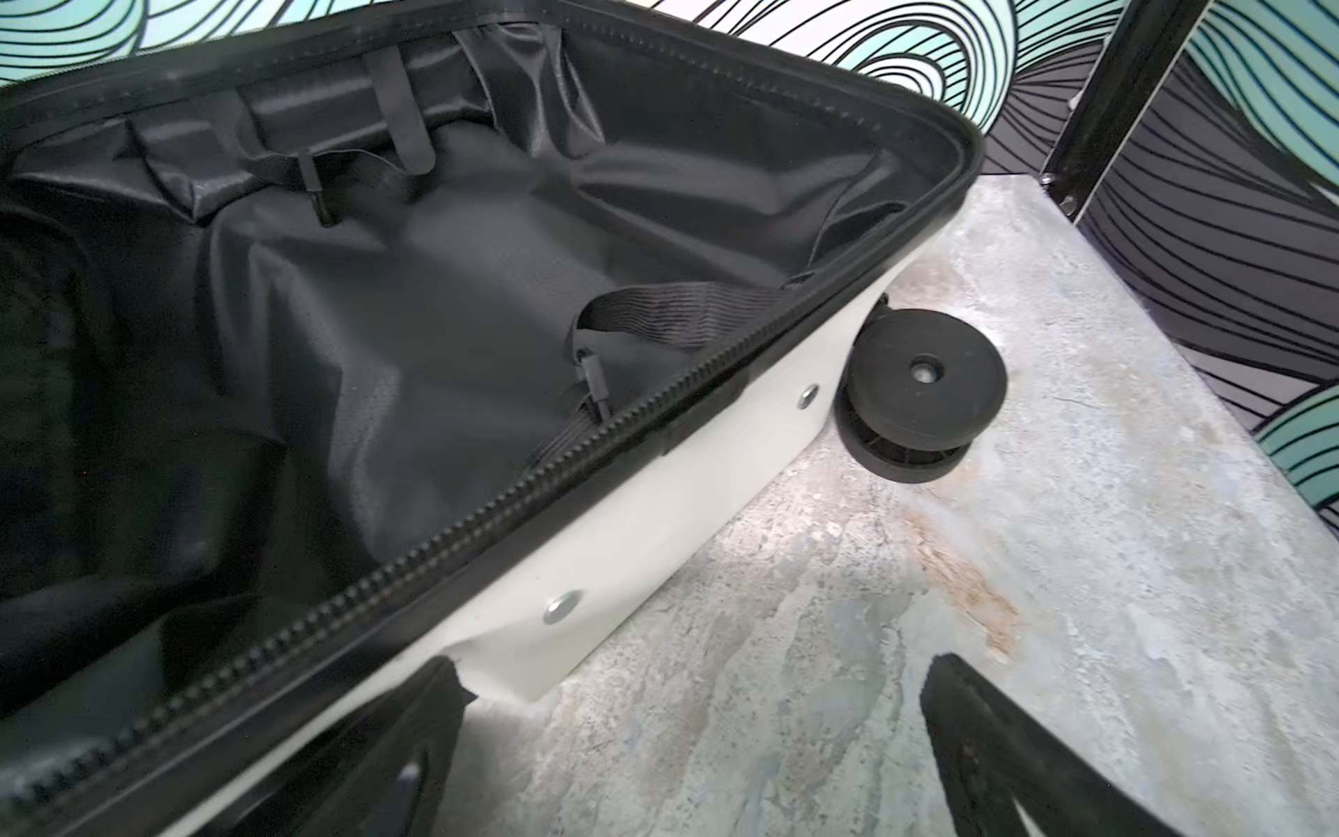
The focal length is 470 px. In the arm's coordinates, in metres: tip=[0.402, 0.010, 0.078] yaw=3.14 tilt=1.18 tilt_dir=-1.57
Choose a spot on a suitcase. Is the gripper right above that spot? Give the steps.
Suitcase: at (448, 277)
Going straight down, the gripper lands at: (683, 748)
Error right in the picture ≈ -0.129 m
Error up in the picture ≈ 0.199 m
Picture right, in the arm's axes = (cos(yaw), sin(yaw)) = (cos(3.14), sin(3.14)) = (-1.000, 0.002)
Picture up, in the arm's axes = (-sin(yaw), cos(yaw)) = (-0.002, -1.000)
Move = error right × picture right + error up × picture up = -0.129 × (-1.000, 0.002) + 0.199 × (-0.002, -1.000) = (0.129, -0.199) m
Target = tip + move = (0.402, 0.010) + (0.129, -0.199) = (0.531, -0.189) m
Distance to move = √(0.129² + (-0.199)²) = 0.237 m
Lined up (within 0.02 m)? 0.237 ≥ 0.02, so no
